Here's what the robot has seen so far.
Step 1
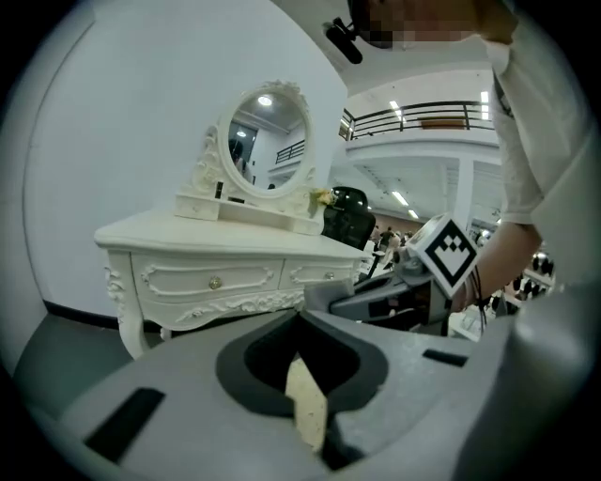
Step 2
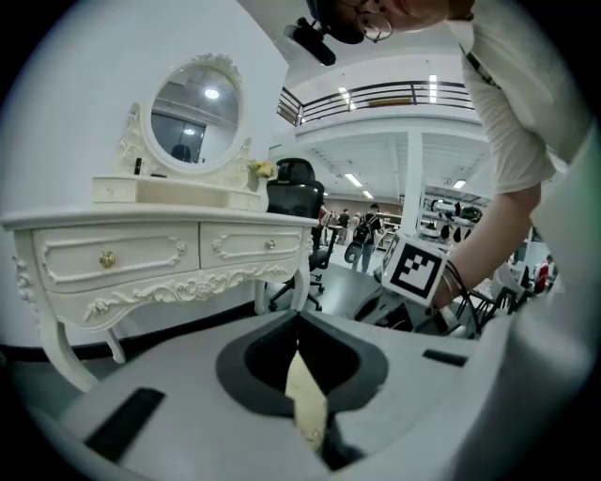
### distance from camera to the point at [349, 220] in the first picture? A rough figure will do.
38 inches.

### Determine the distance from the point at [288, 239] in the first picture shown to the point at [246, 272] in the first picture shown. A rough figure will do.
9 inches.

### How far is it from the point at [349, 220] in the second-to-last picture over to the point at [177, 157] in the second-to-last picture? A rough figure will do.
41 inches.

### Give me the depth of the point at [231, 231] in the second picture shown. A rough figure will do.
14 inches.

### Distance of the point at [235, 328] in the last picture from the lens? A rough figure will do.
3 inches.

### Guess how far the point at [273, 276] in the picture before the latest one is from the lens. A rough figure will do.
17 inches.

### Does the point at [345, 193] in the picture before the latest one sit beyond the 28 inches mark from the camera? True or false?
True.

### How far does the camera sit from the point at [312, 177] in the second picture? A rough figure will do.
35 inches.

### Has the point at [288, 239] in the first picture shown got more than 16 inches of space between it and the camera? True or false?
True.

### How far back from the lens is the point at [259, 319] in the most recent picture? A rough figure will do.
3 inches.

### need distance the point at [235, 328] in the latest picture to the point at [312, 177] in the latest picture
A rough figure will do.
37 inches.

